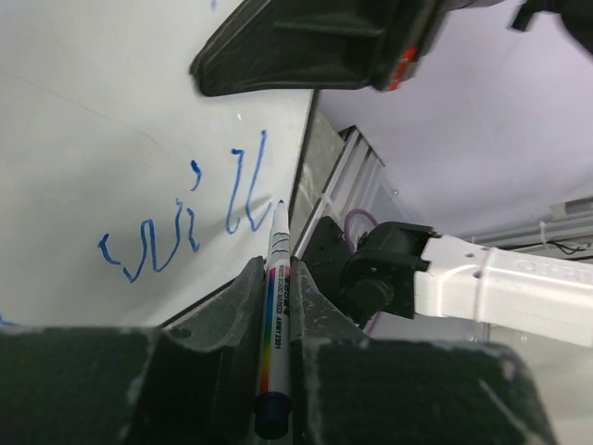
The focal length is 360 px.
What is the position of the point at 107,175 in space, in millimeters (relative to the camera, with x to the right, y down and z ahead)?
(-64, -17, 124)

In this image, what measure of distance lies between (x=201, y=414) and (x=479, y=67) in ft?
1.738

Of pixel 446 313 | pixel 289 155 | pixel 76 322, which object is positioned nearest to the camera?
pixel 76 322

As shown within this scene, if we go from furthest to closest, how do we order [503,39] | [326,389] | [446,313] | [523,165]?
1. [523,165]
2. [503,39]
3. [446,313]
4. [326,389]

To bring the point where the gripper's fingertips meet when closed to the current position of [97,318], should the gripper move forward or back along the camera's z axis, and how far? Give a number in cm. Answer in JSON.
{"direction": "forward", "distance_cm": 2.3}

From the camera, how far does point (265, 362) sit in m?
0.096

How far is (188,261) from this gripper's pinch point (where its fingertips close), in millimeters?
70

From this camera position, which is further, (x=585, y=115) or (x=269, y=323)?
(x=585, y=115)

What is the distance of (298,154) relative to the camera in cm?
20.3

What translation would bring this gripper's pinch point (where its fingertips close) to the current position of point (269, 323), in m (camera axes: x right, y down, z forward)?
(-0.002, 0.012, -0.041)

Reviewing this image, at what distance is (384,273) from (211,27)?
25.3 centimetres

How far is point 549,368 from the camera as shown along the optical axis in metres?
0.894

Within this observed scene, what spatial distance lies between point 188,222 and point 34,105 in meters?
0.086

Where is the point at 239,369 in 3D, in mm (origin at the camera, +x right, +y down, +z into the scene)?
(-12, 30, 75)

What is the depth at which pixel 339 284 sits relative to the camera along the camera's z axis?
1.202 feet

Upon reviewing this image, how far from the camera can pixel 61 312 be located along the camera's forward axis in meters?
0.153

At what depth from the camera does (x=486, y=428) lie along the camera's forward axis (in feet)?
0.098

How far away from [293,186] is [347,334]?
0.154 meters

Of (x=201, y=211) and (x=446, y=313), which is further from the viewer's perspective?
(x=446, y=313)

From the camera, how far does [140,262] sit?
6.60 inches

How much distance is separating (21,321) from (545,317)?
0.323 metres

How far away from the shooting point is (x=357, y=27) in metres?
0.146

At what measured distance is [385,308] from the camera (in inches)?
13.22

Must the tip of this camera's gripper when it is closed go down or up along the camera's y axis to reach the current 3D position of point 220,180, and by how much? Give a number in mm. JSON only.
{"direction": "up", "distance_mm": 38}

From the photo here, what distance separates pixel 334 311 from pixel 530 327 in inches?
10.17

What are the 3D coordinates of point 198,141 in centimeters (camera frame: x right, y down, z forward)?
(-3.8, -3.3, 14.3)
